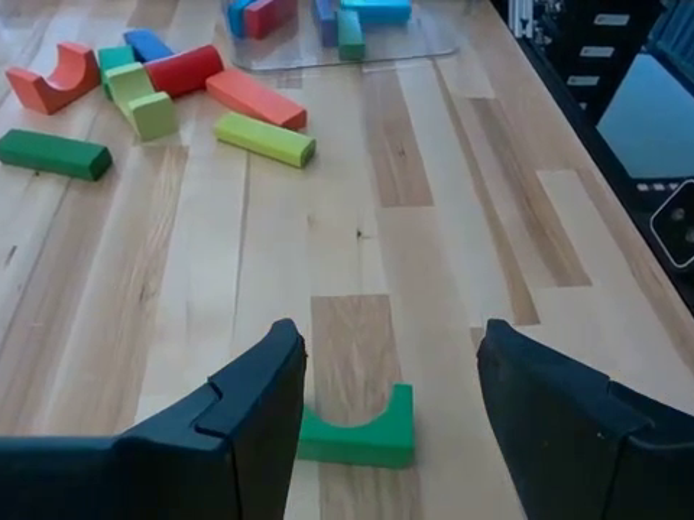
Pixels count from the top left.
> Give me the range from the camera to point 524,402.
approximately 0.082m
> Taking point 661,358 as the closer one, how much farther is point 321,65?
approximately 0.179m
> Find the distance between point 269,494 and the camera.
approximately 0.075m
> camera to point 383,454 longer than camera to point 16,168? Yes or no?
no
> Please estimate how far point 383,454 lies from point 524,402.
approximately 0.135m
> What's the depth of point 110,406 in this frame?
approximately 0.227m
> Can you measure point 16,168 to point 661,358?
approximately 0.436m
